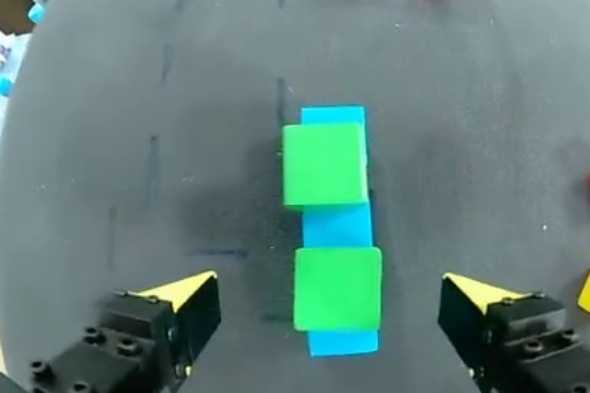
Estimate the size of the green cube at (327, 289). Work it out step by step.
Actual size ≈ 2.9 cm
Edges: (295, 289), (380, 289)
Size in pixels = 380 − 295 = 85 px
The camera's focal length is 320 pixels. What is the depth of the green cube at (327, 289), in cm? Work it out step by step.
Distance from the camera = focal length × actual size ÷ size in pixels = 320 × 2.9 ÷ 85 = 10.9 cm
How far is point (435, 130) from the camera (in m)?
0.179
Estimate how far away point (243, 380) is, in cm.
14.4
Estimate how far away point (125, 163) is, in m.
0.178
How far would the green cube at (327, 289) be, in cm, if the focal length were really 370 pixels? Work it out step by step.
Distance from the camera = focal length × actual size ÷ size in pixels = 370 × 2.9 ÷ 85 = 12.6 cm
